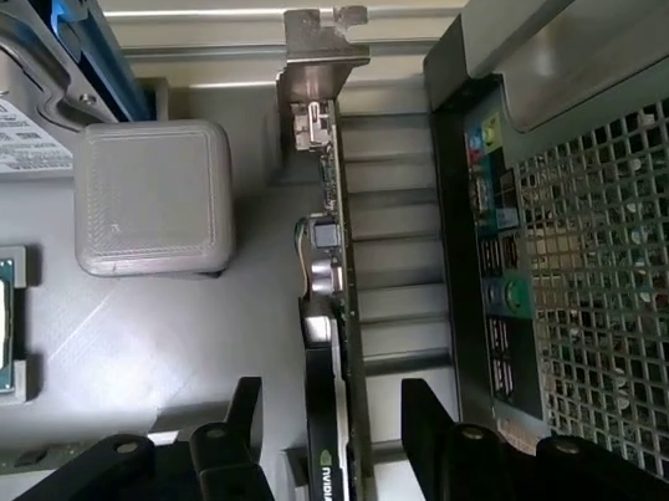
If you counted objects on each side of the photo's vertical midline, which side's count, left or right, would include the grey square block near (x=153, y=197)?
Left
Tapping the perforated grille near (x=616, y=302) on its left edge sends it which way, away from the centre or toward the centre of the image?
Away from the centre
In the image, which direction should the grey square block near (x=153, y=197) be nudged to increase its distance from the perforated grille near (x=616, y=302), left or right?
Left
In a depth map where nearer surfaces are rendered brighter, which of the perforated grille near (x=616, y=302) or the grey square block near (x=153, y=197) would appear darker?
The perforated grille
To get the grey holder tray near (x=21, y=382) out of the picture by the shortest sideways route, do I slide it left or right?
Left
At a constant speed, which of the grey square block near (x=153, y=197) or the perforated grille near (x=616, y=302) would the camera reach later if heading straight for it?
The perforated grille
